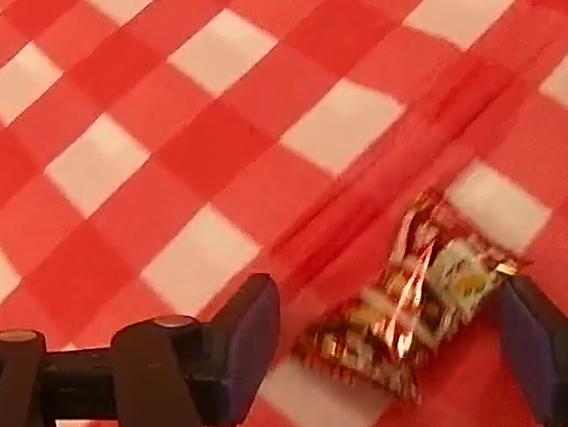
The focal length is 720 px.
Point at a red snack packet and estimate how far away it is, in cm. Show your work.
Location: (444, 268)
Edge pixels: (349, 378), (476, 229)
Size in pixels = √((476 − 349)² + (378 − 229)²) = 196 px
Actual size ≈ 4.6 cm
Distance from the camera = focal length × actual size / size in pixels = 720 × 4.6 / 196 = 16.9 cm
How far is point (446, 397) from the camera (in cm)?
15.8
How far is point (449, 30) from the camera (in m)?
0.22
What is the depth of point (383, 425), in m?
0.16
